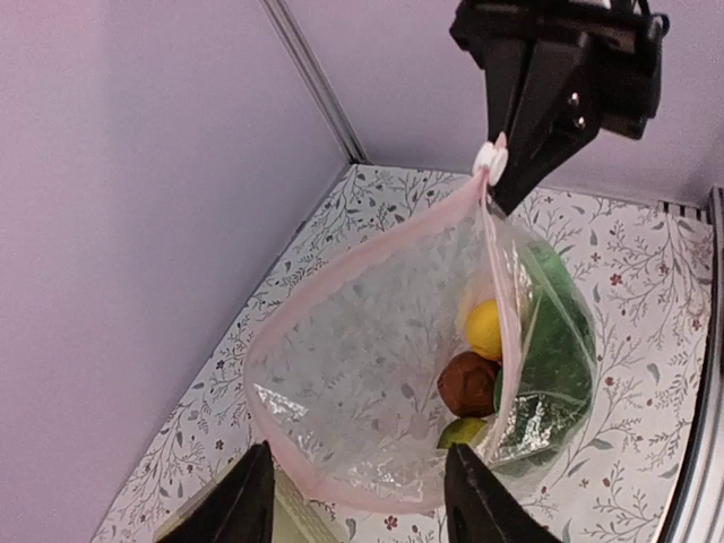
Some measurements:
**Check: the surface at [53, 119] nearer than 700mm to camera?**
Yes.

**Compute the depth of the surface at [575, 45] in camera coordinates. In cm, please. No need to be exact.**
12cm.

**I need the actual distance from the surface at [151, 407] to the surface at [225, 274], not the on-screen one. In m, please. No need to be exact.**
0.28m.

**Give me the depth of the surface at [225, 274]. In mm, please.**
666mm.

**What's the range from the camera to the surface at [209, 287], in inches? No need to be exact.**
25in.

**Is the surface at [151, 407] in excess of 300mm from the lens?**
Yes.

